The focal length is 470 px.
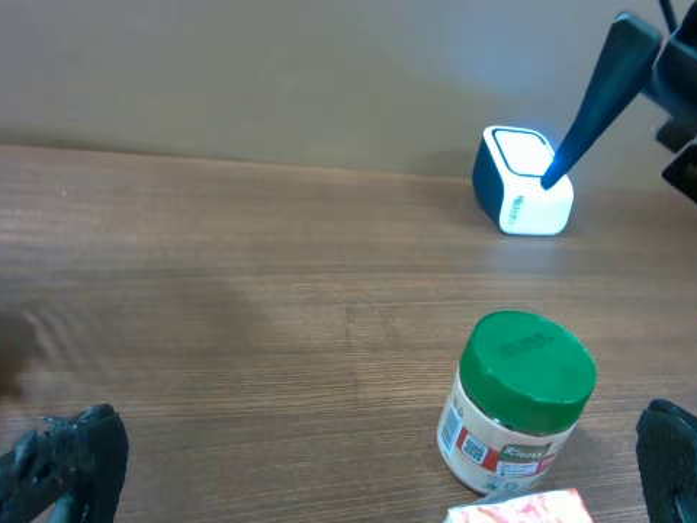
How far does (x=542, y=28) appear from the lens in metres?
0.55

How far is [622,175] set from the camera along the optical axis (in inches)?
26.60

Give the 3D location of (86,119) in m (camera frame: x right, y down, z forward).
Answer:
(-0.294, -0.160, 0.560)

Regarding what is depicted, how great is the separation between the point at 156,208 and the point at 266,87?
19.3 centimetres

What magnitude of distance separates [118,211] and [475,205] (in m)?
0.39

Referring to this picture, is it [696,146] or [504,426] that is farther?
[696,146]

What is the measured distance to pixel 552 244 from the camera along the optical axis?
51.2 centimetres

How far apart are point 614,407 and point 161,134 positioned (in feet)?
1.79

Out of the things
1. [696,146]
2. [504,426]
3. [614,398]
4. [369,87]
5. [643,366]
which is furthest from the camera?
[369,87]

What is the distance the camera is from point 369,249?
1.513 feet

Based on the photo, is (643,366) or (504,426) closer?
(504,426)

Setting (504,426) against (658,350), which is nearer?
(504,426)

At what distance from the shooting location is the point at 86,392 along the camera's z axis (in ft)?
0.95

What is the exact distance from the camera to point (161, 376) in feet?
1.00

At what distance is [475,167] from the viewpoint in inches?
22.76

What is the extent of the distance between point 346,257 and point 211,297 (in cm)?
12.9

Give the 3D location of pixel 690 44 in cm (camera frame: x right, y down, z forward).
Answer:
(14.9, -9.5, 19.0)

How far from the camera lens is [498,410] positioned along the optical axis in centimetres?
22.2

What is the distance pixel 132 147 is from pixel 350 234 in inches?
11.67

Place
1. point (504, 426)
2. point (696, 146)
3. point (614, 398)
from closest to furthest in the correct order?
point (504, 426) < point (696, 146) < point (614, 398)

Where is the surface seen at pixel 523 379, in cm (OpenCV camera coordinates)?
(8.4, 5.7, 21.9)

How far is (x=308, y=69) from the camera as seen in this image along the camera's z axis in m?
0.55

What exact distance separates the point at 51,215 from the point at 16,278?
0.10 meters
